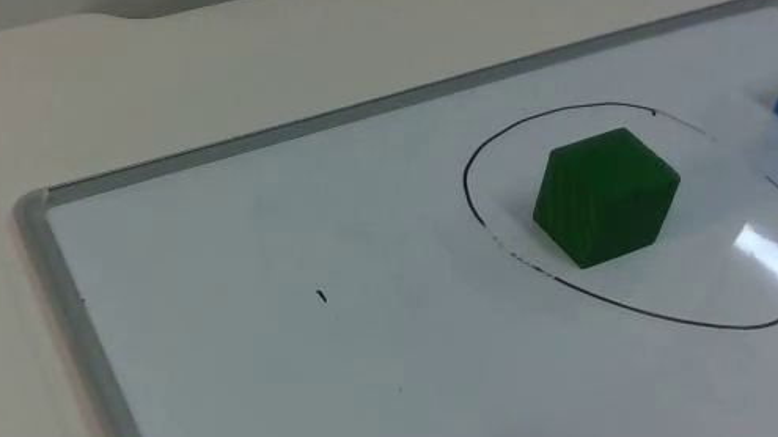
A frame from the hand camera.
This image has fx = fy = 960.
the board camera distance - 46.8 cm
Euclidean the board at column 392, row 423–the green cube at column 609, row 190 - 16.9 cm
breadth of the green cube - 7.8 cm
